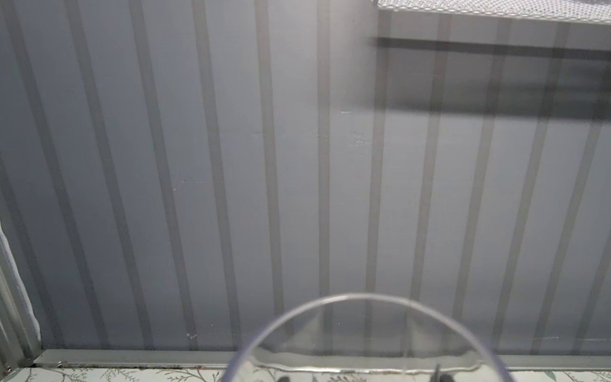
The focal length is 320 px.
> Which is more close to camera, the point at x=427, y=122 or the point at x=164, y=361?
the point at x=427, y=122
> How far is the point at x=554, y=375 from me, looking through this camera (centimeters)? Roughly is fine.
approximately 32 centimetres
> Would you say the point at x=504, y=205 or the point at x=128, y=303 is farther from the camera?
the point at x=128, y=303
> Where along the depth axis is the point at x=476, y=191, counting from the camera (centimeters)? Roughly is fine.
approximately 33 centimetres
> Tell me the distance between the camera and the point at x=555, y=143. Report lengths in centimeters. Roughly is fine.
approximately 30 centimetres
